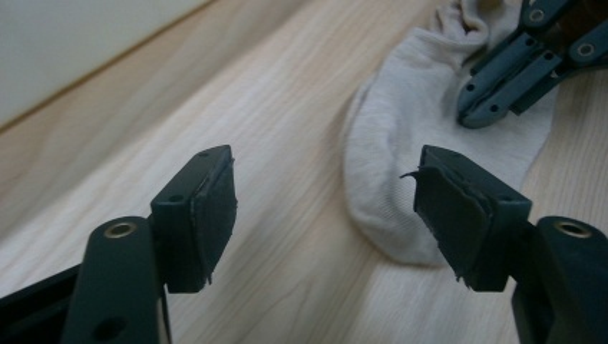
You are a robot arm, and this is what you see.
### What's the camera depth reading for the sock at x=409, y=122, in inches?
5.5 inches

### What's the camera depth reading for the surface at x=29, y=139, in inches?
4.9 inches

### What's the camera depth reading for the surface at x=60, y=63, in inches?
5.0 inches

